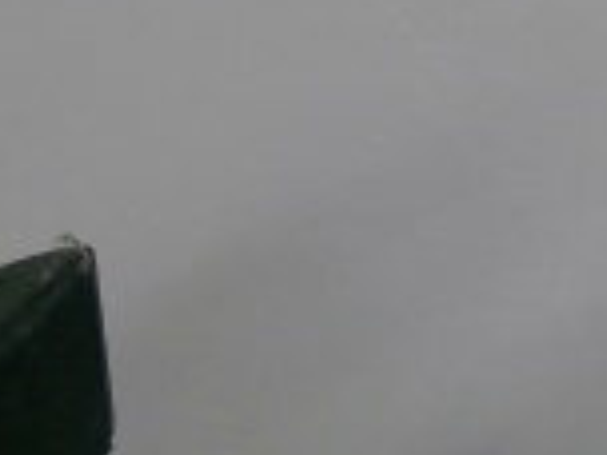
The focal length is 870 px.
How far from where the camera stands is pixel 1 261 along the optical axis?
20.0cm

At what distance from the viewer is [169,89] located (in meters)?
0.22

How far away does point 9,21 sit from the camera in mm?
255

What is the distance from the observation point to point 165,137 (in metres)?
0.21

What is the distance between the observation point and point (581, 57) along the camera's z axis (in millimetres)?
203

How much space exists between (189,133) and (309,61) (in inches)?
1.39

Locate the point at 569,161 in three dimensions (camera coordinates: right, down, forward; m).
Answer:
(0.058, -0.014, 0.184)

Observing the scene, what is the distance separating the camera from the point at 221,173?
203 mm

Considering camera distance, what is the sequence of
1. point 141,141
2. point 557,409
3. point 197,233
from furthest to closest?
point 141,141
point 197,233
point 557,409

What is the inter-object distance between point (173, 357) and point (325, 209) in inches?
1.77

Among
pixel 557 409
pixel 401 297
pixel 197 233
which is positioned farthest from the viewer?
pixel 197 233

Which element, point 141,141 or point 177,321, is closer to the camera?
point 177,321

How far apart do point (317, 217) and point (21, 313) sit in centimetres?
11.1

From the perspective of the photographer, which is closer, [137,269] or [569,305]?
[569,305]

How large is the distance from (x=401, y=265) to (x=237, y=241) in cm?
3.7

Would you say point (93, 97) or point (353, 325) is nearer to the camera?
point (353, 325)

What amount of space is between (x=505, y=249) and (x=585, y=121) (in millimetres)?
40

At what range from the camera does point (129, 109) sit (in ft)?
0.73

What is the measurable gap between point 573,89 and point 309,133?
0.205 feet

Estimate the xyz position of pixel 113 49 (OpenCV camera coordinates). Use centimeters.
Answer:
(-5.0, -4.7, 23.8)

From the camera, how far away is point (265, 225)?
0.625ft

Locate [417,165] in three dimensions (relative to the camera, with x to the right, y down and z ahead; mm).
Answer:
(26, -14, 193)

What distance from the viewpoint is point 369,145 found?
199mm
